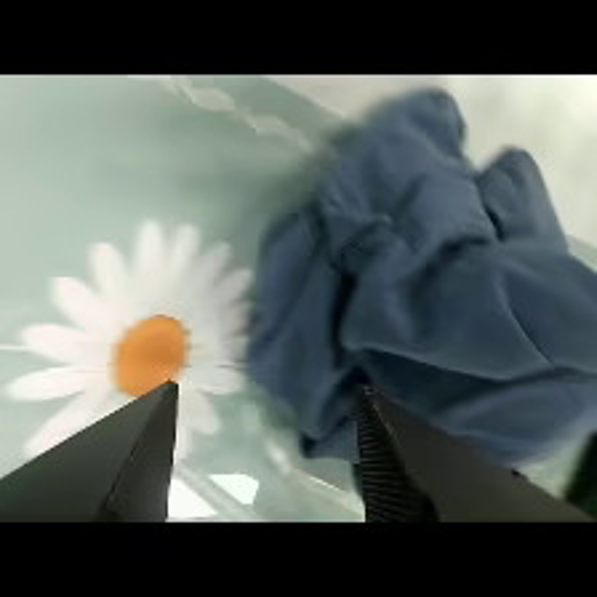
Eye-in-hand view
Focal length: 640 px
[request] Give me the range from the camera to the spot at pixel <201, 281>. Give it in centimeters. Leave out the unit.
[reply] 29.5
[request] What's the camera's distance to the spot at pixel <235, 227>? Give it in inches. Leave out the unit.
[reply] 11.8
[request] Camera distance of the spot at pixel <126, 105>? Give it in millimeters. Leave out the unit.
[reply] 251
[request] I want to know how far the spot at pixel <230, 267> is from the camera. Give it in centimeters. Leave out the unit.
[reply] 30.3
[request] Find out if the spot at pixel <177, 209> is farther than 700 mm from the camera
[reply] No
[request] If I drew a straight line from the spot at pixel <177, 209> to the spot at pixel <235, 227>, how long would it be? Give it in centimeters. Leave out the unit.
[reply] 3.3
